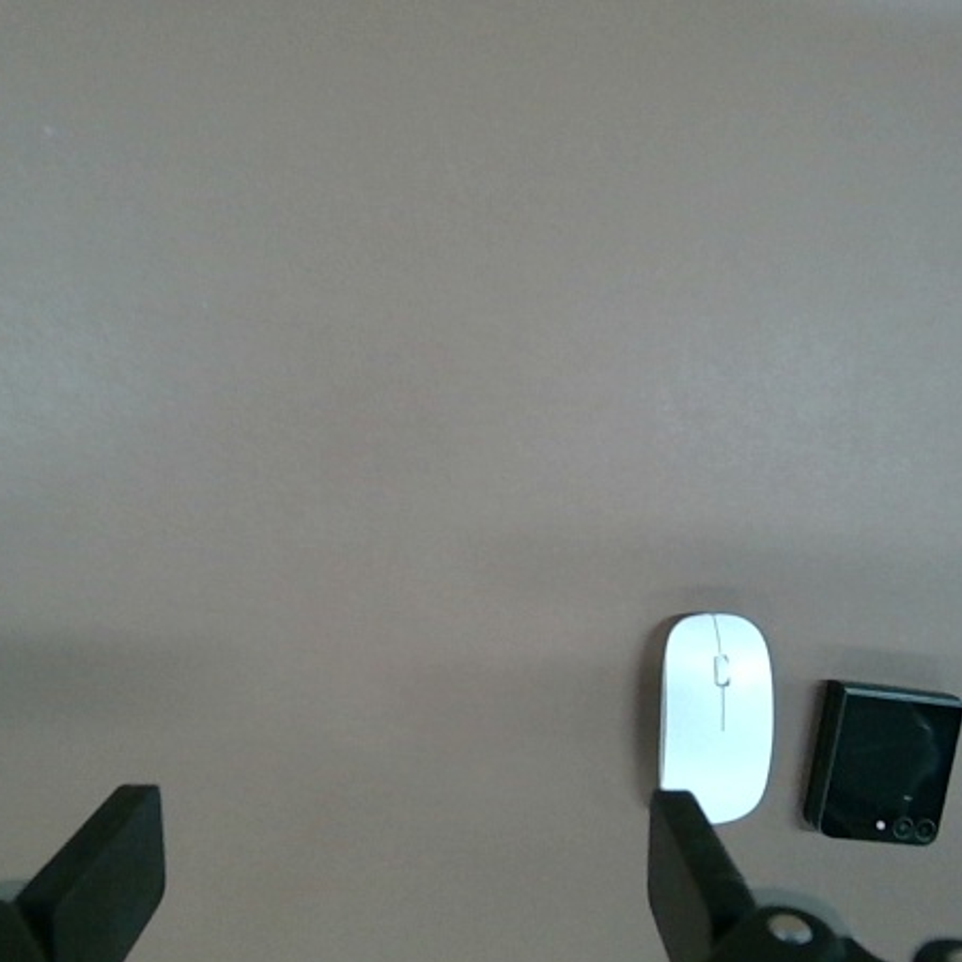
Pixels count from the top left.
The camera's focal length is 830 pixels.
> In the photo, does the mouse at 717,717 appear to the left of the hand?
No
